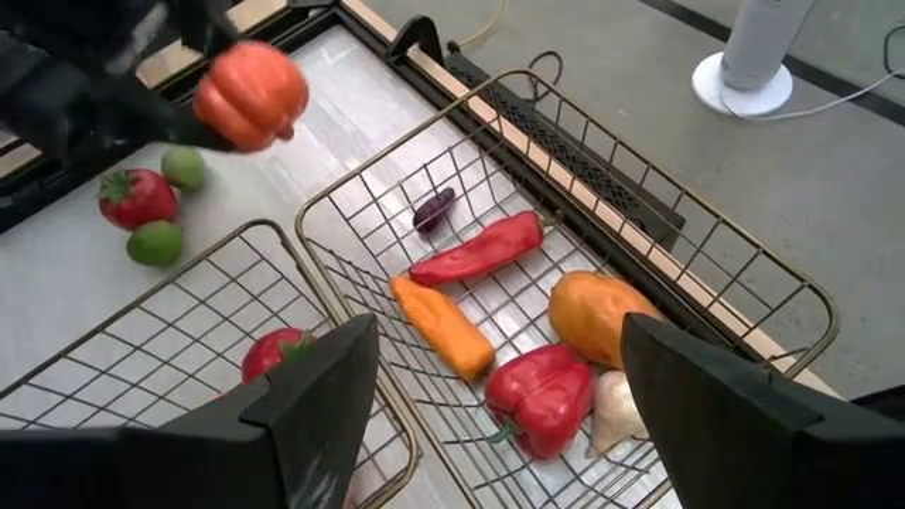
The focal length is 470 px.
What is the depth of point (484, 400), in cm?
37.7
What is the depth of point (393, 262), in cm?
45.6
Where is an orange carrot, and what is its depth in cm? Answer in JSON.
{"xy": [441, 328], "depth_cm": 38.1}
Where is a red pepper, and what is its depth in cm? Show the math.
Pixel: (478, 250)
Edge pixels: (423, 284), (541, 221)
Size in the image = √((541 − 423)² + (284 − 221)²) = 134 px
Actual size ≈ 11.6 cm
Distance from the camera = focal length × actual size ÷ size in the image = 470 × 11.6 ÷ 134 = 40.7 cm
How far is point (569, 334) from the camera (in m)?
0.353
